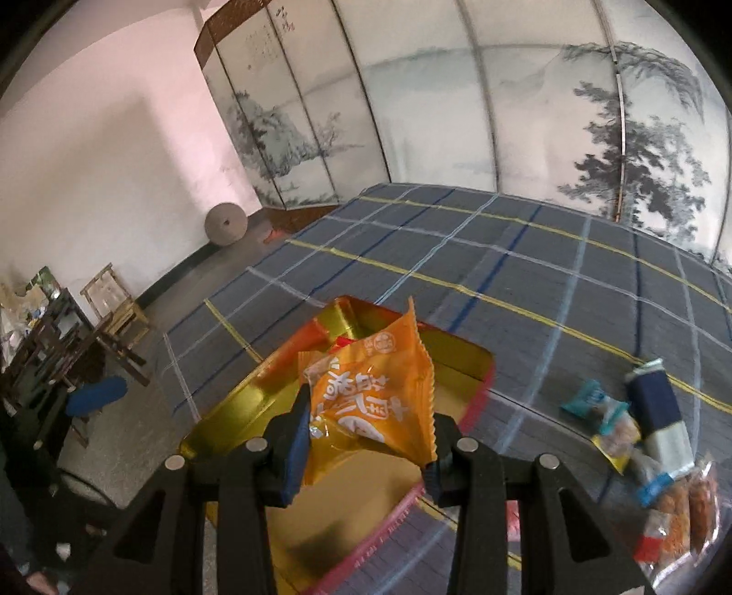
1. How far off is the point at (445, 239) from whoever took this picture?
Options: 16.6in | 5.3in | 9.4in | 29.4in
16.6in
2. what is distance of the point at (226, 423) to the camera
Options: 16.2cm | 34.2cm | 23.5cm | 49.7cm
23.5cm
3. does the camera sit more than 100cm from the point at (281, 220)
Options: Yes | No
Yes
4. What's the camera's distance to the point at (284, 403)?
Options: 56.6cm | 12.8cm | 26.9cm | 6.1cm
26.9cm
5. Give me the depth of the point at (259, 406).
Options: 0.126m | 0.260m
0.260m
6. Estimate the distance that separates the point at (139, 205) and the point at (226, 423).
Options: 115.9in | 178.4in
115.9in
